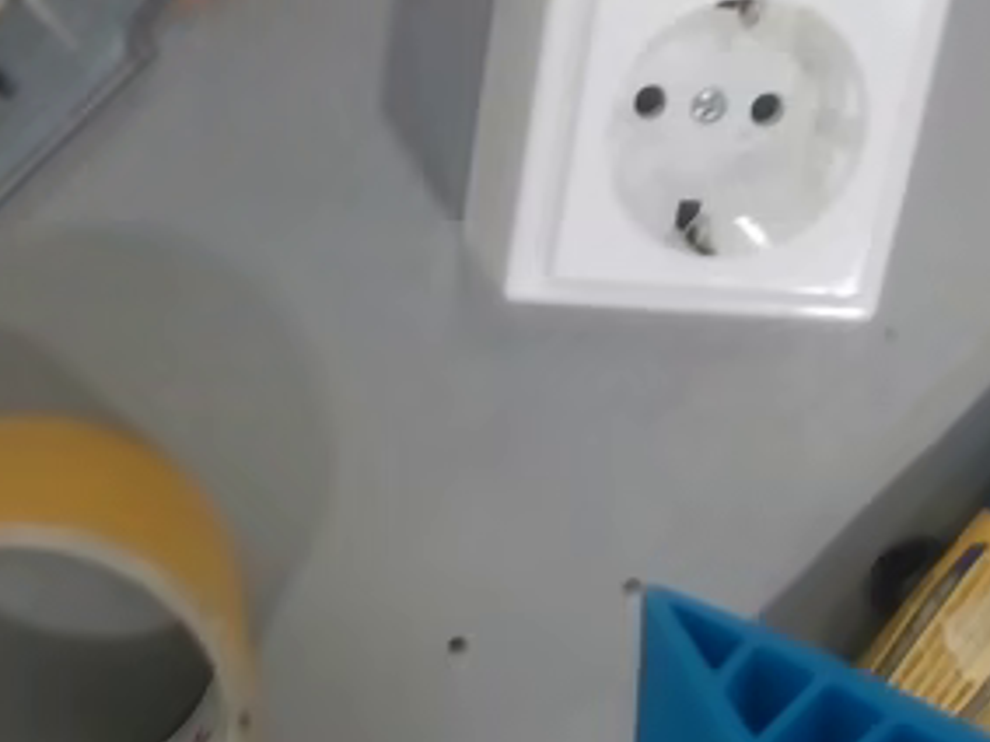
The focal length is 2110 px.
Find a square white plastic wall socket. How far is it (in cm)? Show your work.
Pixel: (715, 43)
Endpoints: (486, 69), (921, 120)
Apparent size = √((921 - 486)² + (120 - 69)²) = 438 px
True size ≈ 7.0 cm
Distance = focal length × true size / apparent size = 2110 × 7.0 / 438 = 33.7 cm
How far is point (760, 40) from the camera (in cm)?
33.6
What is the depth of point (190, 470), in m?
0.404
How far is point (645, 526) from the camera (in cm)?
41.3
